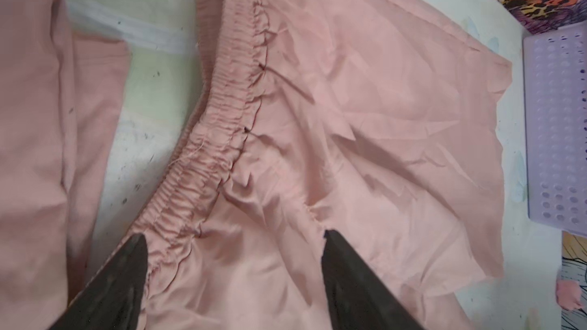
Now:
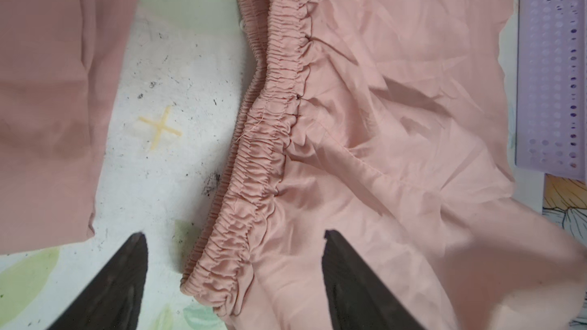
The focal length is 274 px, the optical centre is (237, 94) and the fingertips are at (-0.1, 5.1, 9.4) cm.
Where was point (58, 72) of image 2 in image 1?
[36, 199]
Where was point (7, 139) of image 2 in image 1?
out of view
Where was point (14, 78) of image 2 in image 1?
out of view
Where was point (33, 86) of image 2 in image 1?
[9, 219]
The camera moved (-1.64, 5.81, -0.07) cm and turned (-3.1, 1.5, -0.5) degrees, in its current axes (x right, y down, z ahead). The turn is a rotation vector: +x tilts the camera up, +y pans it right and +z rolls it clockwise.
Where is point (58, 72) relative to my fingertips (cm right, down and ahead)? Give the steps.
In image 1: (36, 199)
Lens distortion: small
With the camera's turn undone = (36, 199) rotated by (3.1, -1.5, 0.5) degrees = (28, 182)
Shift in y = 182 − 72 = 110 px
Pixels from centre = 182 − 94 = 88 px
Depth = (focal length × move down − pixels from centre × move ahead) / shift = (274 × 5.81 − 88 × (-0.07)) / 110 = (1591.94 − (-6.16)) / 110 = 1598.1 / 110 = 14.5 cm
Right of the camera = (x − centre x) × depth / focal length = (58 − 237) × 14.5 / 274 = -9.5 cm
Down from the camera = (y − centre y) × depth / focal length = (72 − 94) × 14.5 / 274 = -1.2 cm
From the fingertips = (right, down, depth) − fingertips = (-9.5, -1.2, 14.5) − (-0.1, 5.1, 9.4) = (-9.4, -6.3, 5.1) cm
Between the fingers? no
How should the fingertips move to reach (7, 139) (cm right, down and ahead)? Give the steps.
In image 1: out of view, so can't triangulate
Estimated depth ≈ 13.5 cm
Right of the camera = (x − centre x) × depth / focal length = (7 − 237) × 13.5 / 274 = -11.3 cm
Down from the camera = (y − centre y) × depth / focal length = (139 − 94) × 13.5 / 274 = 2.2 cm
From the fingertips = (right, down, depth) − fingertips = (-11.3, 2.2, 13.5) − (-0.1, 5.1, 9.4) = (-11.2, -2.9, 4.1) cm
Between the fingers? no
